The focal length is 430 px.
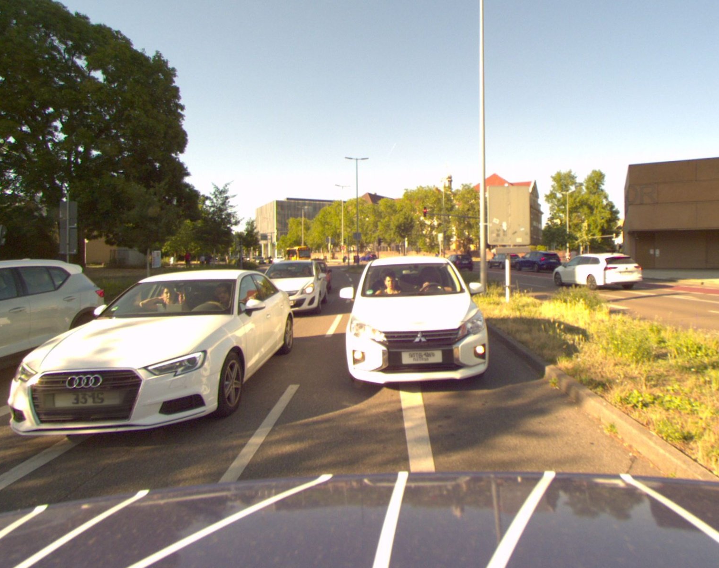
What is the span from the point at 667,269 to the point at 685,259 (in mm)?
2268

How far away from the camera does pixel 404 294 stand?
749cm

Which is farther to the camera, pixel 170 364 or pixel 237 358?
pixel 237 358

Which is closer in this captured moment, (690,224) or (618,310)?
(618,310)

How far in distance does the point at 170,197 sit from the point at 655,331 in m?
33.9

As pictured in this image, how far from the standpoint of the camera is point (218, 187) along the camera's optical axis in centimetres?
3369

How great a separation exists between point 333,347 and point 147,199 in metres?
17.9

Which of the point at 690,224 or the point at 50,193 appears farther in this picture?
the point at 50,193

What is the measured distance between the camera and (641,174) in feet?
91.7

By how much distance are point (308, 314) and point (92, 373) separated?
24.6 feet

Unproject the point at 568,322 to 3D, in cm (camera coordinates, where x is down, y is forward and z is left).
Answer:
(79, 865, -439)

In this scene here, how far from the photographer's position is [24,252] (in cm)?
3832

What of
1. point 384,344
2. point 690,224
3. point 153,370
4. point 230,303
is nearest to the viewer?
point 153,370

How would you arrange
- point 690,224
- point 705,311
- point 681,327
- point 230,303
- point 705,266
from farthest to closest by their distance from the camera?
1. point 705,266
2. point 690,224
3. point 705,311
4. point 681,327
5. point 230,303

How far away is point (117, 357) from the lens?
13.4 feet

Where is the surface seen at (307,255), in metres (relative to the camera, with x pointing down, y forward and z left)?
(-5.39, 80.80, 9.01)

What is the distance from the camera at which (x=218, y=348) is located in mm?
4481

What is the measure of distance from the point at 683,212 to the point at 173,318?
32.5m

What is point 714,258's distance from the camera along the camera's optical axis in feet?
95.6

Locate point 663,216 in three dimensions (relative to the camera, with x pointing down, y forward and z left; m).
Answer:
(-4.60, 27.45, -21.02)

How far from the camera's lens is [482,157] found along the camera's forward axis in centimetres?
1343

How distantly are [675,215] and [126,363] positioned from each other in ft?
110

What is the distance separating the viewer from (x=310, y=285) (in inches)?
460
